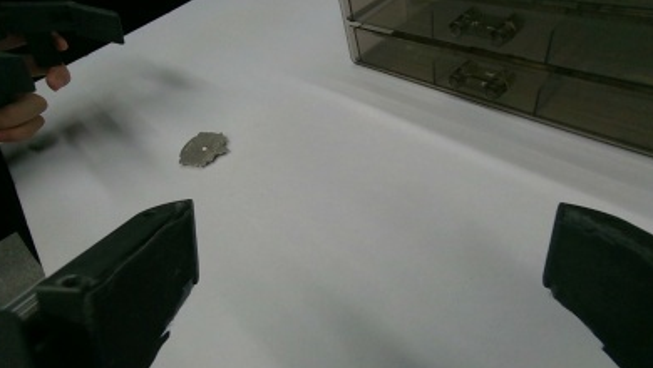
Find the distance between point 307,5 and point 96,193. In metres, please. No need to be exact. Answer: Approximately 0.29 metres.
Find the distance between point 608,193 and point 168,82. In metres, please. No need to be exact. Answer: Approximately 0.38 metres.
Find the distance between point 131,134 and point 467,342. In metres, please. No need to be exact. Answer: Approximately 0.31 metres.
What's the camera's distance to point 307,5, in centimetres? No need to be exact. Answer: Point 307,5 sits about 41 centimetres away.
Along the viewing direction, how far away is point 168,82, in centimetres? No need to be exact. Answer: Estimated at 38 centimetres.
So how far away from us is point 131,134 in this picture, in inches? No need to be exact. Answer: It's roughly 13 inches from the lens.
